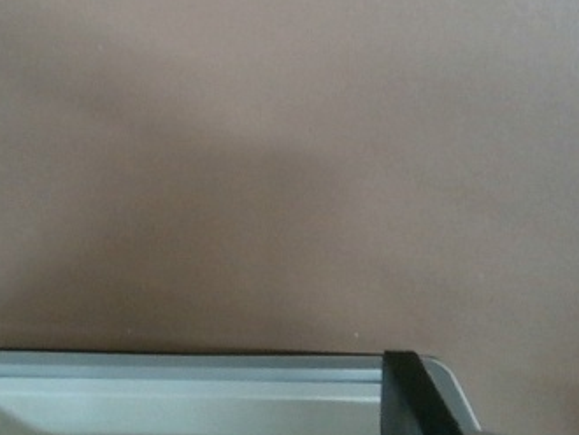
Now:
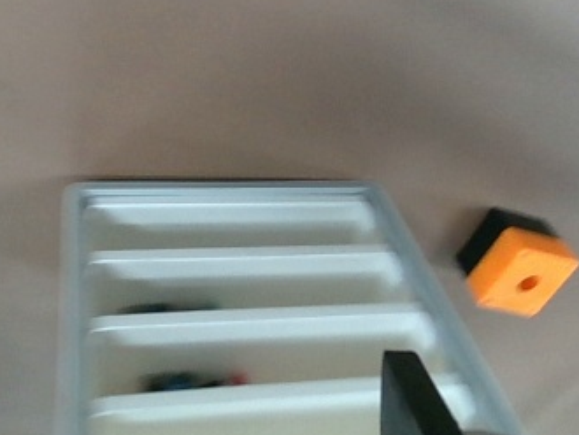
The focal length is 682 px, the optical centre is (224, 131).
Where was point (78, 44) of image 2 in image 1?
out of view
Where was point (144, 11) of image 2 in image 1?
[16, 70]
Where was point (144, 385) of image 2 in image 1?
out of view
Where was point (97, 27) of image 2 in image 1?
out of view
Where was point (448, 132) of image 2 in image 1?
[570, 274]
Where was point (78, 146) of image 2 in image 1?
out of view
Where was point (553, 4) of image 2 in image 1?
out of view
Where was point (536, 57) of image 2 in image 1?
out of view
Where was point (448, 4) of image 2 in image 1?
[545, 43]
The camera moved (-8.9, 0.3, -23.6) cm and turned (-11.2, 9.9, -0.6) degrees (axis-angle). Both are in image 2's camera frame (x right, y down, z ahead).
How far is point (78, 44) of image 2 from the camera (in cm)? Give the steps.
In image 1: out of view, so can't triangulate
Estimated depth ≈ 53.2 cm
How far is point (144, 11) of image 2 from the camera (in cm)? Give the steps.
In image 1: (16, 70)
Lens distortion: small
Without the rotation = (16, 70) rotated by (11.2, -9.9, 0.6) degrees = (-132, -82)
Parallax in x = -132 − 144 = -276 px
Pixels from centre = -132 − 224 = -356 px
Depth = (focal length × move right − pixels from centre × move ahead) ÷ parallax = (682 × (-8.9) − (-356) × (-23.6)) ÷ (-276) = (-6069.8 − 8401.6) ÷ (-276) = -14471.4 ÷ (-276) = 52.4 cm
